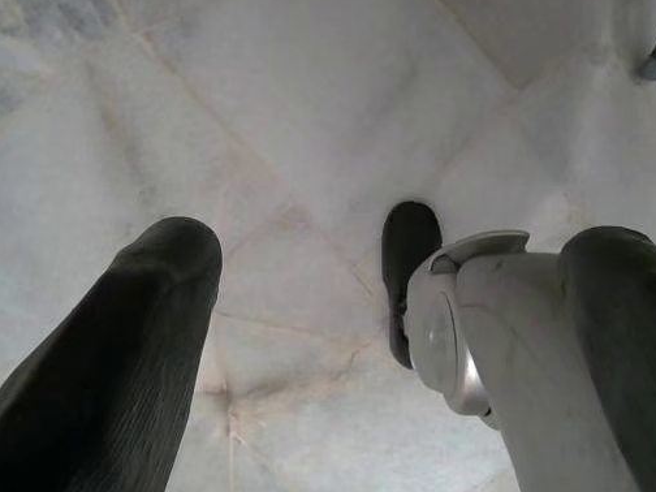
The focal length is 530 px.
Using depth, how far is the point at (x=236, y=353) from the point at (x=109, y=94)? Tell me briefly.

I'd say 11.7 in.

which is deeper the point at (x=155, y=293) or the point at (x=109, y=94)
Tell me briefly.

I think the point at (x=109, y=94).

camera to the point at (x=329, y=31) distance pls
Tell me briefly.

It's roughly 20.9 in from the lens.

Can you tell how far the point at (x=503, y=56) is from the camera? Tell me briefly.

Estimated at 21.0 in.

What depth does the camera see the point at (x=236, y=353) at? Tell me briefly.

22.0 in or so.

how far away is the point at (x=125, y=228) from the camera in this shot
Tell me briefly.

Depth: 21.7 in.

Check: the point at (x=385, y=201) nearer than 10 in to camera?

no

